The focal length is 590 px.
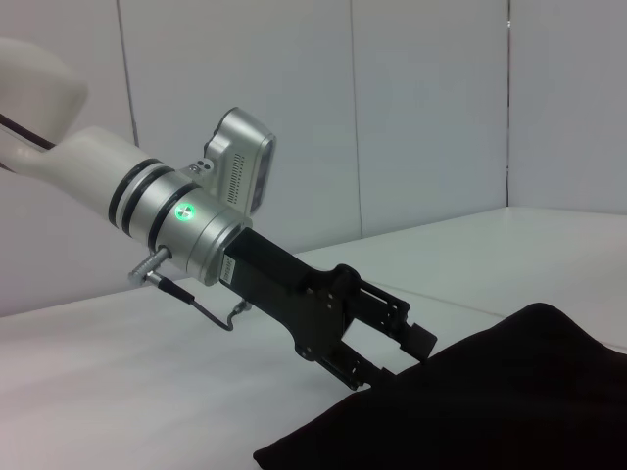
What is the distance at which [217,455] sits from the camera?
1.273 feet

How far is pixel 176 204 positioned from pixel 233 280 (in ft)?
0.220

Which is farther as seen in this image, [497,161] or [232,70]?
[497,161]

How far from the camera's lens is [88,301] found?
2.557 feet

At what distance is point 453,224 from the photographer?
44.30 inches

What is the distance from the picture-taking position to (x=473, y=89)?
116.3 cm

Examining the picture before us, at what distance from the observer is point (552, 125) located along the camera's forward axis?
115.7 centimetres

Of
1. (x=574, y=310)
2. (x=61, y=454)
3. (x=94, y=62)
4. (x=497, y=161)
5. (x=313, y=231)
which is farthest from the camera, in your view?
(x=497, y=161)

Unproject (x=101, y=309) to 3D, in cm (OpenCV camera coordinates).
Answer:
(-26.9, 9.1, 73.7)

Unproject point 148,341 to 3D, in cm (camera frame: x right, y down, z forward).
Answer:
(-17.5, 10.8, 61.2)

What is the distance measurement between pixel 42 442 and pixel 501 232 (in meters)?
0.803

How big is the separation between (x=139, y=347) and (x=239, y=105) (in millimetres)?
427

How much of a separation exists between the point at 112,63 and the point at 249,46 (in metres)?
0.204

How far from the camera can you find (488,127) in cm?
120.4

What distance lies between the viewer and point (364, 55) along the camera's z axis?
100.5cm

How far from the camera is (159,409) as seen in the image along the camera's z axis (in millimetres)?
459

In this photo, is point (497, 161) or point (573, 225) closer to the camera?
point (573, 225)

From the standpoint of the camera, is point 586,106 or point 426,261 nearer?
point 426,261

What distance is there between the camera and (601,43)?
3.456 ft

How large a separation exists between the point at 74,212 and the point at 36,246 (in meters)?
0.062

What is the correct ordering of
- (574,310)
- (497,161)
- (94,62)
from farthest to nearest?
(497,161) > (94,62) > (574,310)

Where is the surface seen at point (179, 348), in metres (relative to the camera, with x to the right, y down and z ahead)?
(-0.137, 0.110, 0.586)

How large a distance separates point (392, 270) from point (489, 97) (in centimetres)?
54.6
